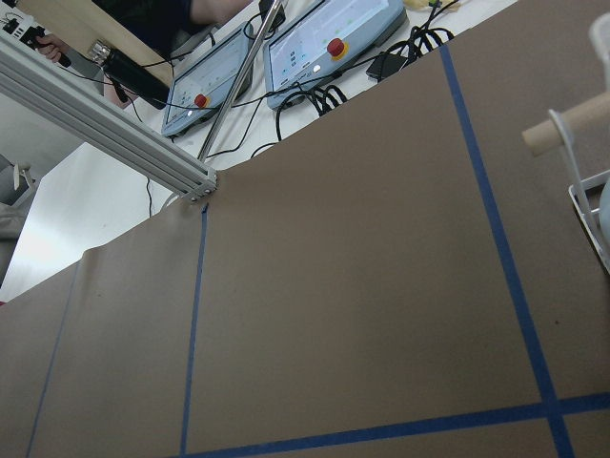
(1) Depth of pixel (203,86) from the viewer? Reply in plain English.
Solution: About 1.073 meters.
(2) Looking at this photo, is pixel (238,403) or pixel (445,247) farther from where the picture was taken? Reply in plain English.
Solution: Pixel (238,403), by depth.
(3) Need depth of pixel (341,445) from the camera. Reply in plain English.
Solution: The depth is 0.387 meters.
(4) Tell me the distance from the viewpoint to pixel (166,417). Reply in plain English.
Solution: Roughly 0.545 meters from the viewpoint.
(5) Is pixel (45,352) nearer to the camera than pixel (208,426), or the other way round? Reply in plain English.
Solution: Pixel (208,426).
(6) how far away is pixel (166,417) from pixel (445,247)
Reply in plain English.
Solution: The distance is about 0.397 meters.
(7) How far is pixel (341,445) away from pixel (45,352)? Reply in plain English.
Solution: I'd say 0.691 meters.
